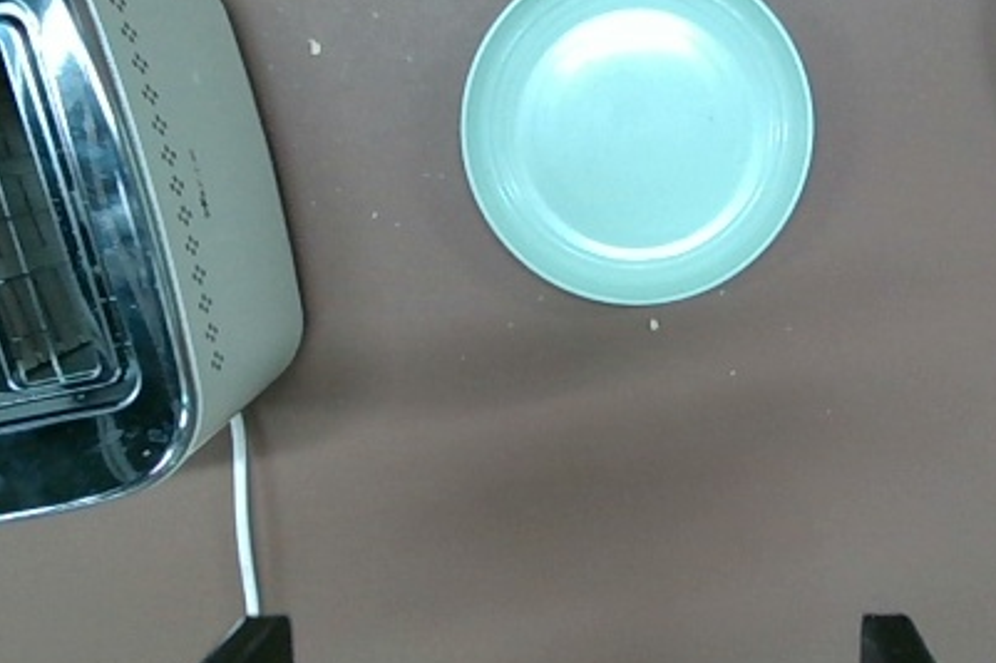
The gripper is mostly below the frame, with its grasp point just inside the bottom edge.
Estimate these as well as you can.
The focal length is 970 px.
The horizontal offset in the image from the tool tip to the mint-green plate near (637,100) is 0.7 centimetres to the right.
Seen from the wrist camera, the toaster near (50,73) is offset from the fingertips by 21.8 centimetres to the left.
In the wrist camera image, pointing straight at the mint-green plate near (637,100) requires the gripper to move up.
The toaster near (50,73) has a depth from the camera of 36.8 centimetres.
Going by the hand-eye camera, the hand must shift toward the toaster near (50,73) up.
